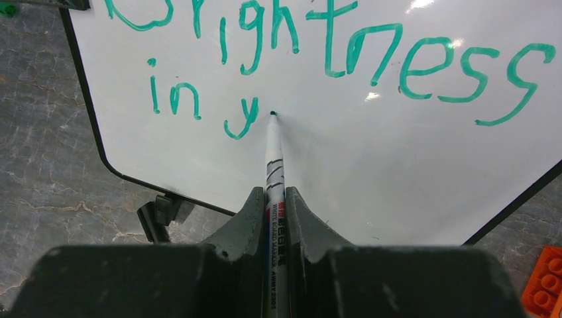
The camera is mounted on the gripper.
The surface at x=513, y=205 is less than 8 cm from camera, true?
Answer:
No.
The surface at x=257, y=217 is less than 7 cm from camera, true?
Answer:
No.
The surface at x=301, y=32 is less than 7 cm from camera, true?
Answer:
No.
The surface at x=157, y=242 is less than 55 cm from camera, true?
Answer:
Yes.
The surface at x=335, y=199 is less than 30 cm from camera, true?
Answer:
Yes.
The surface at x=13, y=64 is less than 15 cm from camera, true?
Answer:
No.
